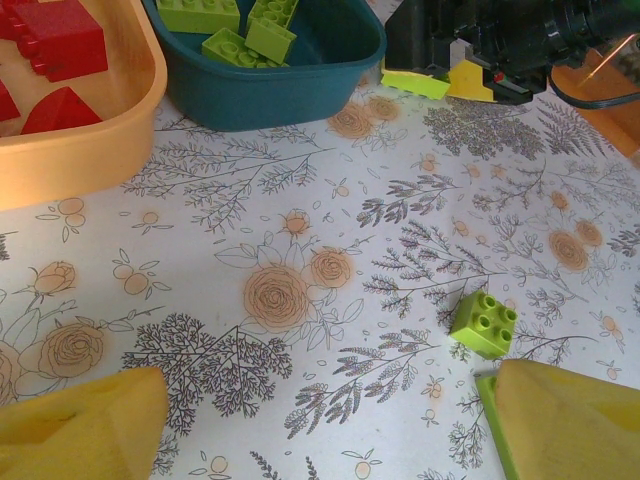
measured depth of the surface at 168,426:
18.5 centimeters.
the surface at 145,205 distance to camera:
23.5 centimeters.
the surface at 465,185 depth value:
33.3 centimeters.
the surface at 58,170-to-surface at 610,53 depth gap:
27.4 centimeters.
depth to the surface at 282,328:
22.4 centimeters.
